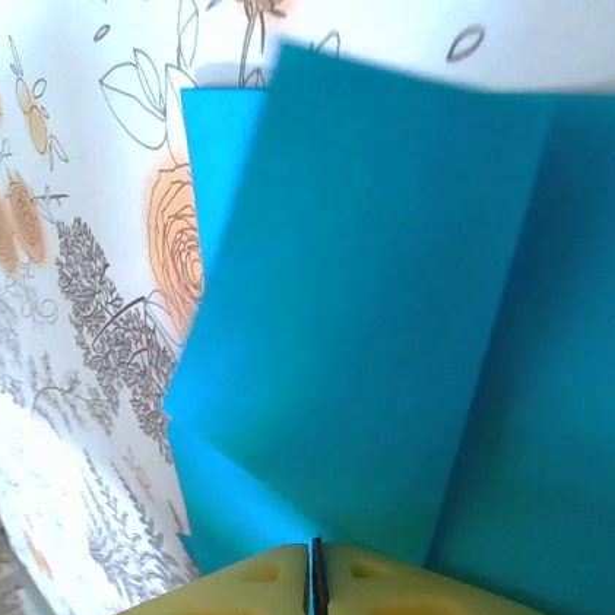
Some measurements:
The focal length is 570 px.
<question>fingertips to the creased bright cyan-blue paper sheet located at (611, 493), full move in tool frame pls
I need it in mm. Tell me briefly.</question>
<answer>You'd move 30 mm to the right, 33 mm up and 22 mm back.</answer>
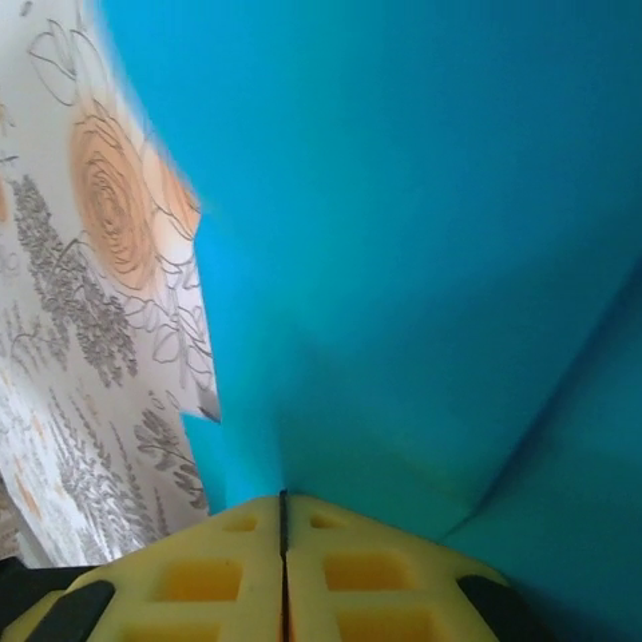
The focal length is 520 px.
<question>fingertips to the creased bright cyan-blue paper sheet located at (452, 293), full move in tool frame pls
I need it in mm. Tell me briefly.</question>
<answer>You'd move 17 mm to the right, 51 mm up and 19 mm back.</answer>
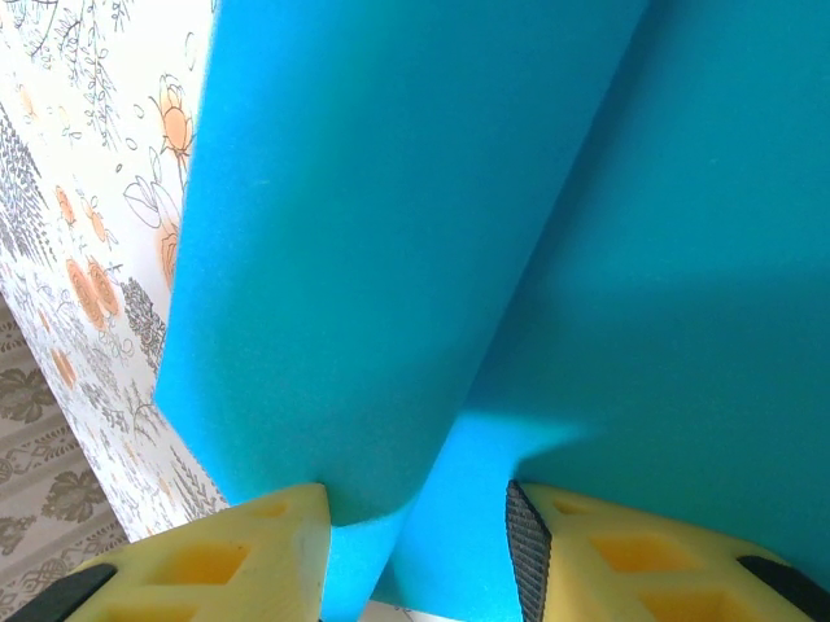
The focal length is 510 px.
<question>fingertips to the creased bright cyan-blue paper sheet located at (387, 148), full move in tool frame pls
I need it in mm. Tell me briefly.</question>
<answer>You'd move 5 mm to the left, 64 mm up and 5 mm back.</answer>
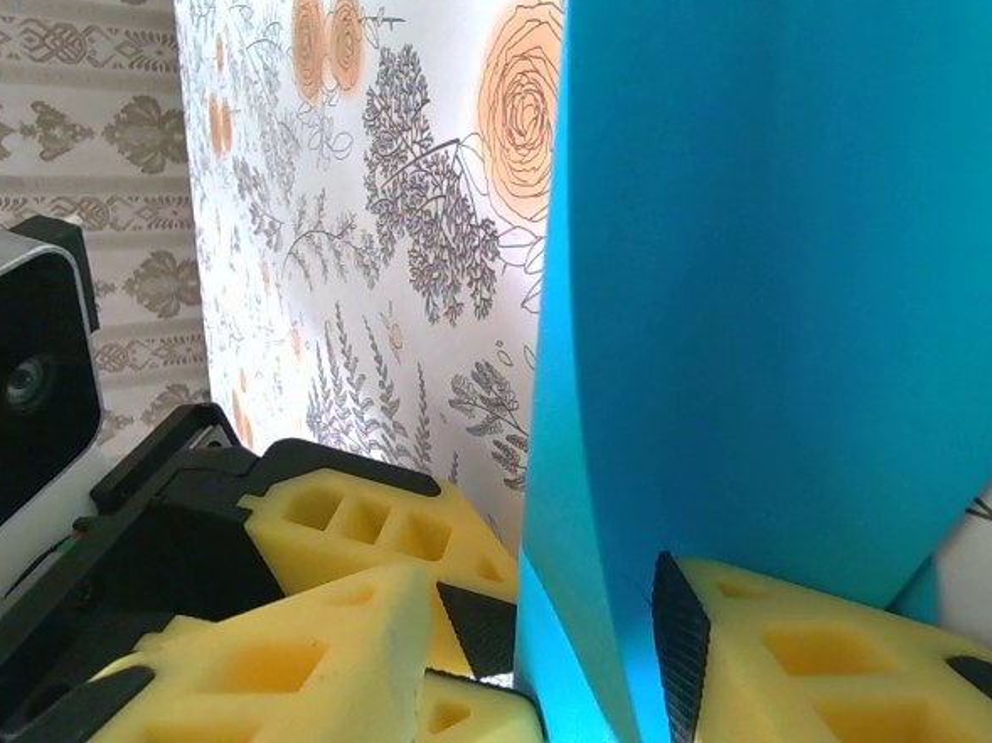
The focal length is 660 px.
<question>fingertips to the creased bright cyan-blue paper sheet located at (809, 314), full move in tool frame pls
I need it in mm. Tell me briefly.</question>
<answer>You'd move 29 mm to the right, 43 mm up and 2 mm back.</answer>
